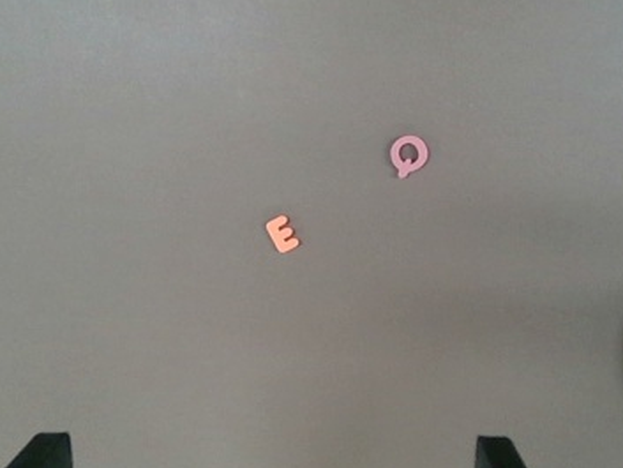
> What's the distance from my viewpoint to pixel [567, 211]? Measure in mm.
approx. 621 millimeters
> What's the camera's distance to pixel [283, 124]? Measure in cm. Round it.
approx. 62 centimeters
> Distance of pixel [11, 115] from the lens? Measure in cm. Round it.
approx. 63 centimeters
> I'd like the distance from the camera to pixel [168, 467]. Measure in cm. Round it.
approx. 69 centimeters
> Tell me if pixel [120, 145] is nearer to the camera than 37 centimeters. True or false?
false
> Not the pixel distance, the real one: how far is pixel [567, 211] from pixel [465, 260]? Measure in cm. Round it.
approx. 10 centimeters
